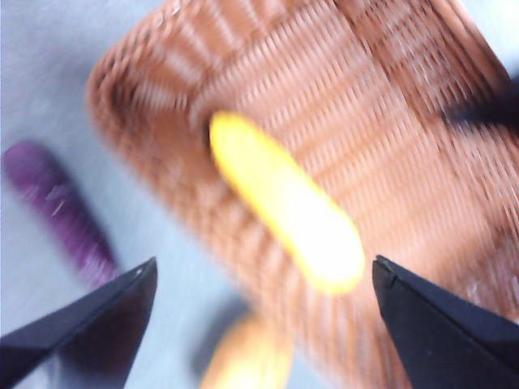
For the jaws to reach the basket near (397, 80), they need to travel 10.2 centimetres to the right, 5.5 centimetres up and 18.3 centimetres forward.
